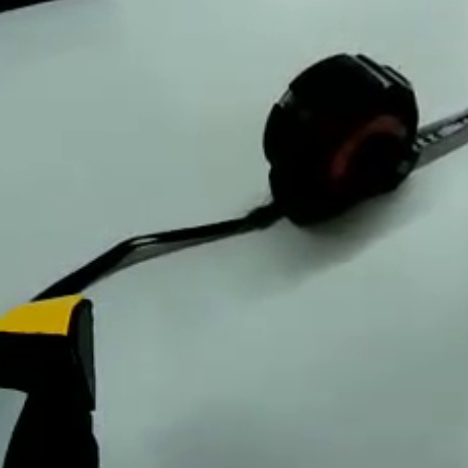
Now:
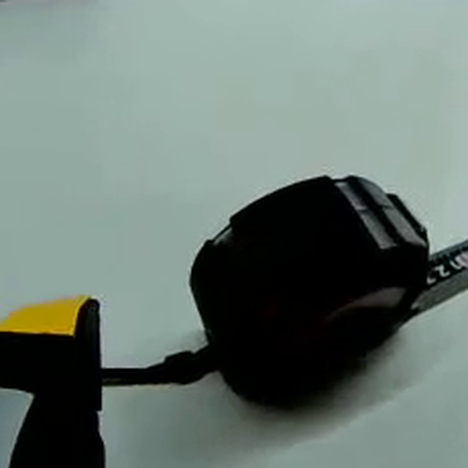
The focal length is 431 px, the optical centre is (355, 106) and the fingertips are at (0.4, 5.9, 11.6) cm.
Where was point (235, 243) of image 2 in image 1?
[293, 102]
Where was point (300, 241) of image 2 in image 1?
[334, 89]
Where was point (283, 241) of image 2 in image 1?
[324, 91]
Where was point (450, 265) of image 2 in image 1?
[438, 134]
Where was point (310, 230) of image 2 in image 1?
[336, 86]
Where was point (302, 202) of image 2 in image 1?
[329, 70]
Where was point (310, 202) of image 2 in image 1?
[335, 70]
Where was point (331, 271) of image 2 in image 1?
[353, 108]
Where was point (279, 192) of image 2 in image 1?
[315, 65]
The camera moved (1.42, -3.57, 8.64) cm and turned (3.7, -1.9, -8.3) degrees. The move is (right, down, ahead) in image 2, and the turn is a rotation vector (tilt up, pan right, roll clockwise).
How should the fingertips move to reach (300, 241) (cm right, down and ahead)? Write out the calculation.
In image 1: (334, 89)
Lens distortion: small
Without the rotation = (334, 89) rotated by (-3.7, 1.9, 8.3) degrees = (349, 115)
Parallax in y = 115 - 241 = -126 px
Pixels from centre = 115 - 106 = 9 px
Depth = (focal length · move down - pixels from centre · move ahead) / parallax = (431 · (-3.57) - 9 · 8.64) / (-126) = (-1538.67 - 77.76) / (-126) = -1616.43 / (-126) = 12.8 cm
Right of the camera ≈ -1.7 cm
Down from the camera ≈ 4.2 cm
Offset = (right, down, depth) - fingertips = (-1.7, 4.2, 12.8) - (0.4, 5.9, 11.6) = (-2.1, -1.7, 1.2) cm
Between the fingers? maybe
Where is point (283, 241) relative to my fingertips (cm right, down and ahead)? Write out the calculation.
In image 1: (324, 91)
Lens distortion: small
Without the rotation = (324, 91) rotated by (-3.7, 1.9, 8.3) degrees = (339, 115)
Parallax in y = 115 - 241 = -126 px
Pixels from centre = 115 - 106 = 9 px
Depth = (focal length · move down - pixels from centre · move ahead) / parallax = (431 · (-3.57) - 9 · 8.64) / (-126) = (-1538.67 - 77.76) / (-126) = -1616.43 / (-126) = 12.8 cm
Right of the camera ≈ -2.2 cm
Down from the camera ≈ 4.2 cm
Offset = (right, down, depth) - fingertips = (-2.2, 4.2, 12.8) - (0.4, 5.9, 11.6) = (-2.6, -1.7, 1.2) cm
Between the fingers? maybe
